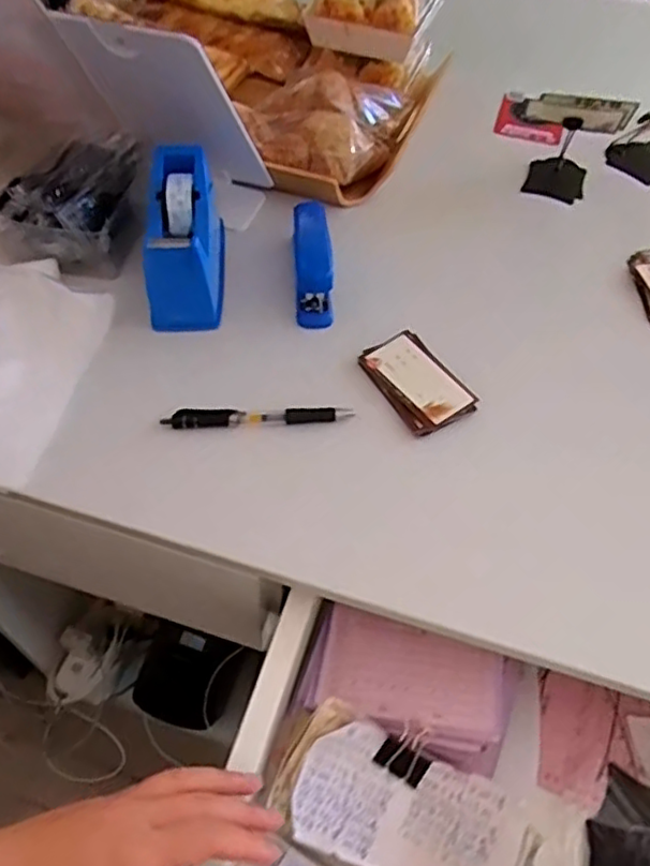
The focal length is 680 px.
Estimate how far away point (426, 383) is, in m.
0.534
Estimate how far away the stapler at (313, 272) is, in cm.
58.6
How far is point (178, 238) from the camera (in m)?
0.547
